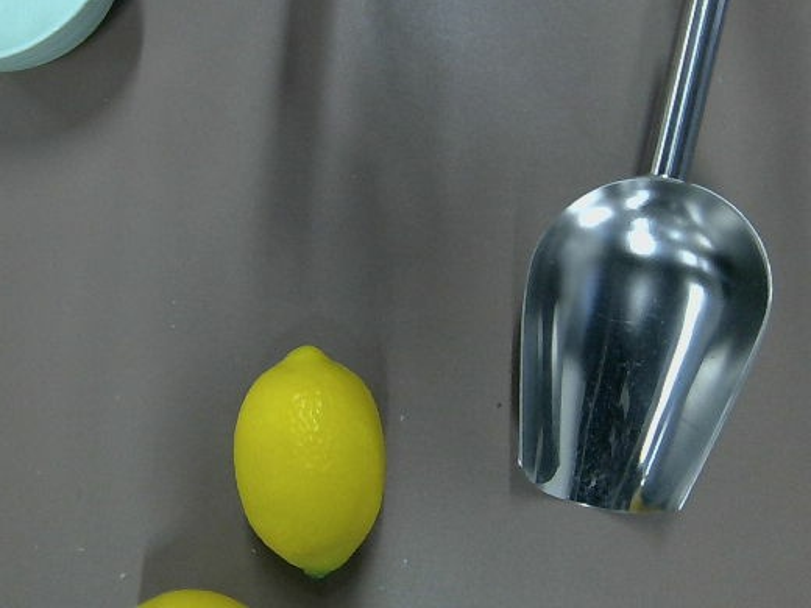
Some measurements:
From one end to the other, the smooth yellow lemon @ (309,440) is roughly 3.6 inches.
